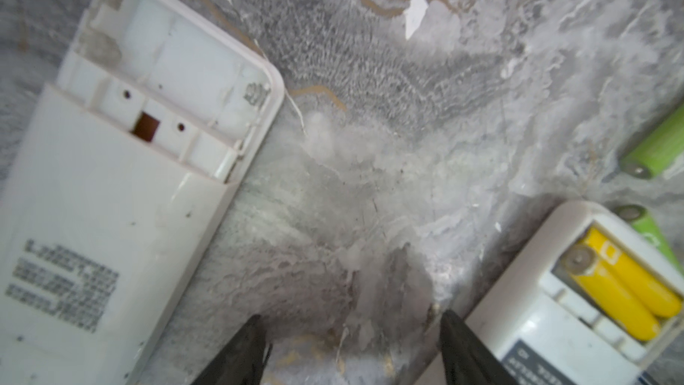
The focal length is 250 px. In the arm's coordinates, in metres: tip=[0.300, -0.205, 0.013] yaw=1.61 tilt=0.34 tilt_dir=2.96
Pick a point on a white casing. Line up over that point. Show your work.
White casing: pixel (530, 309)
Spot straight below the gripper: (348, 319)
Error right in the picture ~ 0.060 m
Error up in the picture ~ 0.013 m
Picture right, in the arm's axes = (cos(yaw), sin(yaw)) = (cos(1.61), sin(1.61)) = (-0.039, 0.999)
Picture up, in the arm's axes = (-sin(yaw), cos(yaw)) = (-0.999, -0.039)
Move = error right * picture right + error up * picture up = 0.060 * (-0.039, 0.999) + 0.013 * (-0.999, -0.039) = (-0.015, 0.059) m
Target = tip + move = (0.300, -0.205) + (-0.015, 0.059) = (0.285, -0.146) m
Distance to move = sqrt((-0.015)**2 + 0.059**2) = 0.061 m
Already lined up (within 0.02 m)? 0.061 >= 0.02, so no
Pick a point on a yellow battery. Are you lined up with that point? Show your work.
Yellow battery: pixel (587, 270)
Spot straight below the gripper: (348, 319)
Error right in the picture ~ 0.079 m
Error up in the picture ~ 0.025 m
Picture right, in the arm's axes = (cos(yaw), sin(yaw)) = (cos(1.61), sin(1.61)) = (-0.039, 0.999)
Picture up, in the arm's axes = (-sin(yaw), cos(yaw)) = (-0.999, -0.039)
Move = error right * picture right + error up * picture up = 0.079 * (-0.039, 0.999) + 0.025 * (-0.999, -0.039) = (-0.028, 0.078) m
Target = tip + move = (0.300, -0.205) + (-0.028, 0.078) = (0.272, -0.127) m
Distance to move = sqrt((-0.028)**2 + 0.078**2) = 0.083 m
Lined up (within 0.02 m)? 0.083 >= 0.02, so no
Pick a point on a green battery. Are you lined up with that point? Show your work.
Green battery: pixel (632, 212)
Spot straight below the gripper: (348, 319)
Error right in the picture ~ 0.108 m
Error up in the picture ~ 0.040 m
Picture right, in the arm's axes = (cos(yaw), sin(yaw)) = (cos(1.61), sin(1.61)) = (-0.039, 0.999)
Picture up, in the arm's axes = (-sin(yaw), cos(yaw)) = (-0.999, -0.039)
Move = error right * picture right + error up * picture up = 0.108 * (-0.039, 0.999) + 0.040 * (-0.999, -0.039) = (-0.044, 0.106) m
Target = tip + move = (0.300, -0.205) + (-0.044, 0.106) = (0.256, -0.099) m
Distance to move = sqrt((-0.044)**2 + 0.106**2) = 0.115 m
Lined up (within 0.02 m)? 0.115 >= 0.02, so no
